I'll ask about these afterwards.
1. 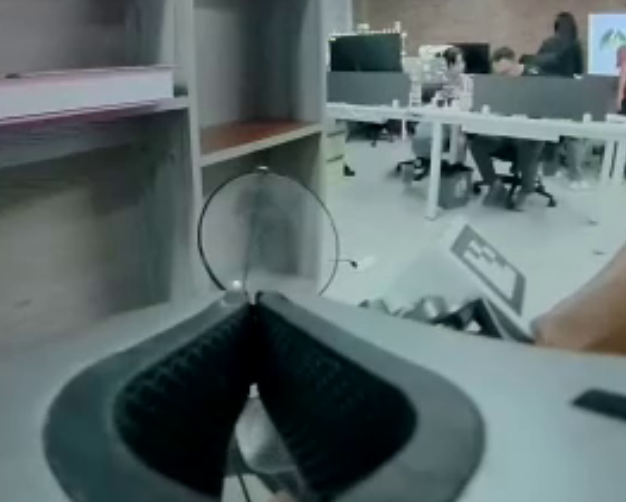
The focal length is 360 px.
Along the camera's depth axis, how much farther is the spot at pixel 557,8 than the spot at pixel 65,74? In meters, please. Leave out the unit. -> 3.33
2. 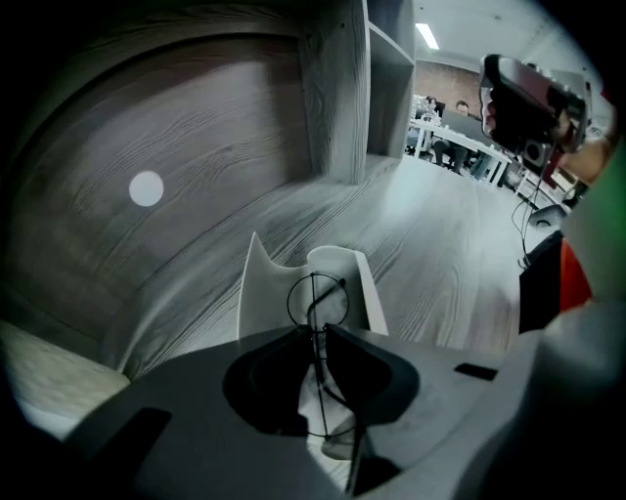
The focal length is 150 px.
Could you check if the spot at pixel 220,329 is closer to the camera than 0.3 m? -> yes
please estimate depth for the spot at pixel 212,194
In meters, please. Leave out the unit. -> 0.20
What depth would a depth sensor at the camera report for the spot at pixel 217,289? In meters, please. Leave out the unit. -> 0.16
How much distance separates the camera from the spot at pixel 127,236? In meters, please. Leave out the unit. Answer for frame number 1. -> 0.46
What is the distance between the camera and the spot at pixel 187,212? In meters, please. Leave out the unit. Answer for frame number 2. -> 0.19
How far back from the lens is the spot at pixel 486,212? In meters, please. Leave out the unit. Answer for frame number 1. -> 2.73
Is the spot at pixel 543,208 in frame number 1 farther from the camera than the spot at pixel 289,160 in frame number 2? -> yes
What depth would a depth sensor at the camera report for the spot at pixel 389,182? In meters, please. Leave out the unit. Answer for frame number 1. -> 3.31
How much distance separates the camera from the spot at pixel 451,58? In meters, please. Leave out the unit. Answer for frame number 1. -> 2.57
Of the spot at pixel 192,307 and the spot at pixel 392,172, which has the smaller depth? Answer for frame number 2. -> spot at pixel 192,307
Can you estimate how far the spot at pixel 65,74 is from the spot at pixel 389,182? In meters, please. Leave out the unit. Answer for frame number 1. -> 3.28
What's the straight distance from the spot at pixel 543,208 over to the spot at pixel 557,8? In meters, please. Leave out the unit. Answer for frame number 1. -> 2.97
